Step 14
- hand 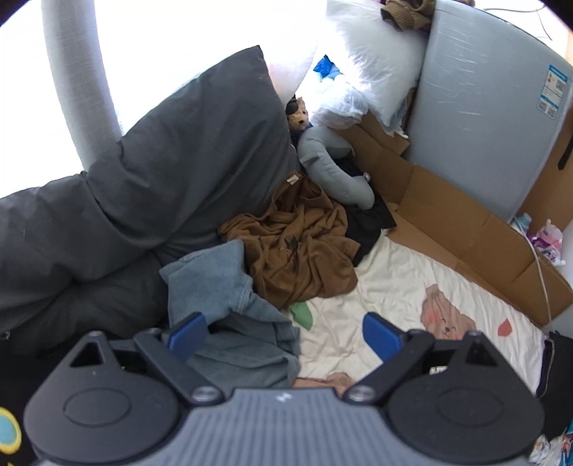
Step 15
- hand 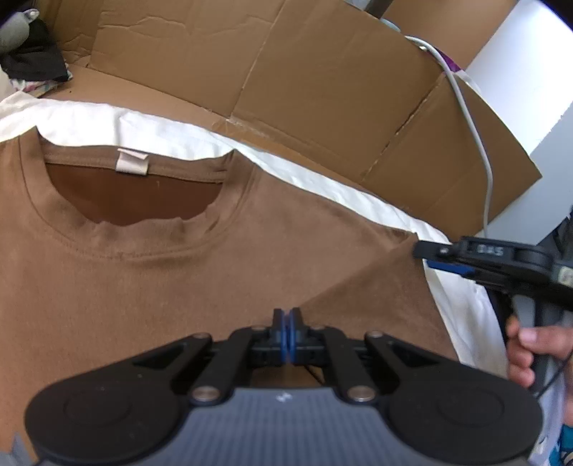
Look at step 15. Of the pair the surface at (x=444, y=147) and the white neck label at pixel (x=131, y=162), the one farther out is the surface at (x=444, y=147).
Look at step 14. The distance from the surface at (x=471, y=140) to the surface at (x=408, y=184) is 274 mm.
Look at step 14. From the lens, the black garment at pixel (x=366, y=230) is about 697 mm away.
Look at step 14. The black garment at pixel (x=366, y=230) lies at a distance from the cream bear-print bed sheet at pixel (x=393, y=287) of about 177 mm.
